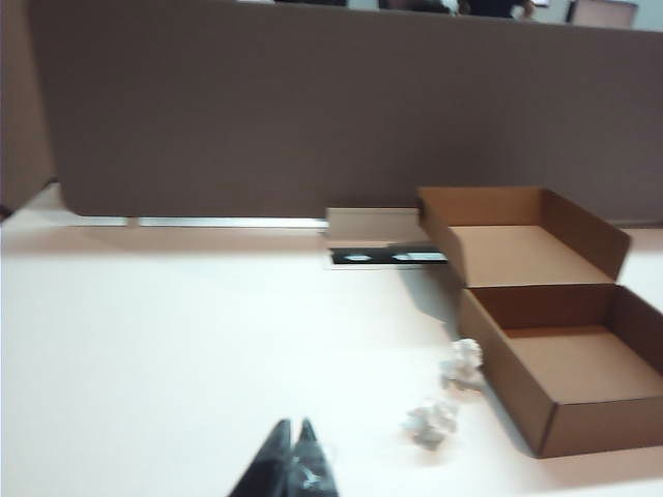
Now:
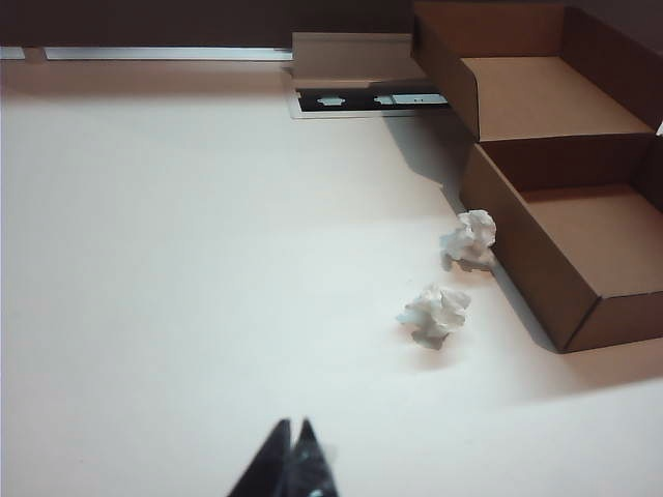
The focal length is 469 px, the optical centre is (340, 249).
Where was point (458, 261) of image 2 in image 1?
[453, 381]
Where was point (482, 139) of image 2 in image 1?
[470, 285]
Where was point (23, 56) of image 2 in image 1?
[124, 223]
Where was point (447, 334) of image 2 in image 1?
[441, 439]
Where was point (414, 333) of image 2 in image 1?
[415, 437]
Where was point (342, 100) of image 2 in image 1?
[366, 257]
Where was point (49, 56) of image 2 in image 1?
[143, 223]
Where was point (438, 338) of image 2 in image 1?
[434, 441]
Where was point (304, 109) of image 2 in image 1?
[334, 262]
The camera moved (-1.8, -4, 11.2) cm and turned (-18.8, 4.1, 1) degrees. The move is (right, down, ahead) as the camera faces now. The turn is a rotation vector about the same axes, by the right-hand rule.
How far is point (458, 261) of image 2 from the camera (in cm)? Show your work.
In image 1: (453, 381)
Lens distortion: small
Corrected for the turn = (453, 381) rotated by (18.8, -4.1, -1) degrees = (415, 221)
Parallax in x = 415 - 458 = -43 px
Pixels from centre = 415 - 340 = 75 px
Depth = (focal length · move right - pixels from centre · move ahead) / parallax = (469 · (-1.8) - 75 · 11.2) / (-43) = (-844.2 - 840) / (-43) = -1684.2 / (-43) = 39.2 cm
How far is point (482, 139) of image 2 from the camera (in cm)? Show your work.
In image 1: (470, 285)
Lens distortion: small
Corrected for the turn = (470, 285) rotated by (18.8, -4.1, -1) degrees = (437, 127)
Parallax in x = 437 - 482 = -45 px
Pixels from centre = 437 - 340 = 97 px
Depth = (focal length · move right - pixels from centre · move ahead) / parallax = (469 · (-1.8) - 97 · 11.2) / (-45) = (-844.2 - 1086.4) / (-45) = -1930.6 / (-45) = 42.9 cm
